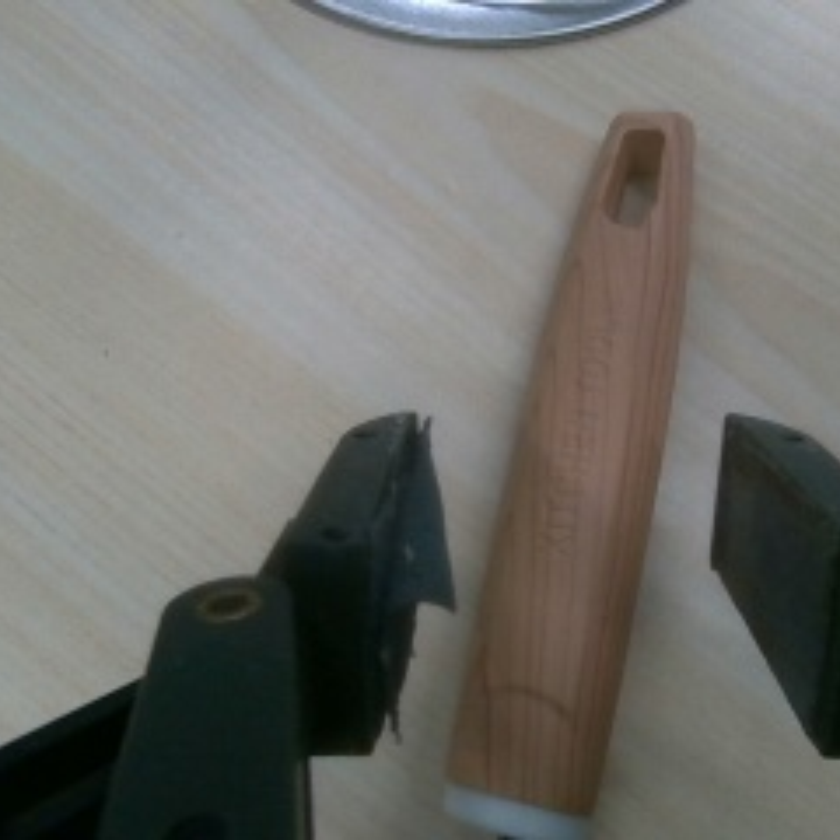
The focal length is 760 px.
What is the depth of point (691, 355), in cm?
14.3
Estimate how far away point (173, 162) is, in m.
0.150
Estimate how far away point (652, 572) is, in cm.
13.5
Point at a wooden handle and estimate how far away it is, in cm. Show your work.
Pixel: (582, 474)
Endpoints: (513, 458), (657, 487)
Apparent size = √((657 − 513)² + (487 − 458)²) = 147 px
Real size ≈ 2.4 cm
Distance = focal length × real size ÷ apparent size = 760 × 2.4 ÷ 147 = 12.4 cm
